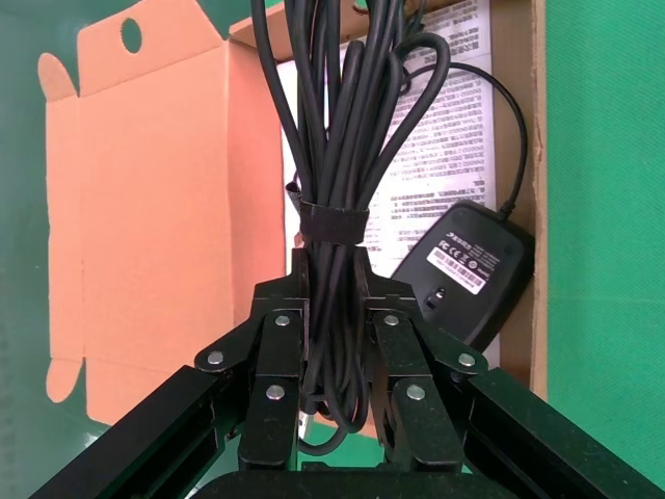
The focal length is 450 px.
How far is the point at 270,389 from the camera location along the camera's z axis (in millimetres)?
94

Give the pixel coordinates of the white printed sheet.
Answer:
(447, 136)

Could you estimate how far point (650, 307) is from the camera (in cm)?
20.0

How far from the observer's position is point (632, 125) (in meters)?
0.200

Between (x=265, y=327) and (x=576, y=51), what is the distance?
0.191 m

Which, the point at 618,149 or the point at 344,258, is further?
the point at 618,149

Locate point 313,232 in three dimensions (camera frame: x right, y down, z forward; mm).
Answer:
(-6, -5, 143)

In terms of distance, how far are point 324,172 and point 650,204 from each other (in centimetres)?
15.0

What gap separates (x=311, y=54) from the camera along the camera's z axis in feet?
0.449

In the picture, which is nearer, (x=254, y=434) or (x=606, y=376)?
(x=254, y=434)

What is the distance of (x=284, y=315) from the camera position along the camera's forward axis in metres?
0.124

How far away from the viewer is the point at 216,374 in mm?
101

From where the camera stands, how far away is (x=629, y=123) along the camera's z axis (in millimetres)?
201

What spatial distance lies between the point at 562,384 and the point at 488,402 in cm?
14.5

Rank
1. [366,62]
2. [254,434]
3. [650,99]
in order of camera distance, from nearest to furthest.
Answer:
1. [254,434]
2. [366,62]
3. [650,99]

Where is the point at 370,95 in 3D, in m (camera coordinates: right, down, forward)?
(0.011, -0.044, 0.131)

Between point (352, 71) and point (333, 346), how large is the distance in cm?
8.8

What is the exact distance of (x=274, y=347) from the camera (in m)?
0.109
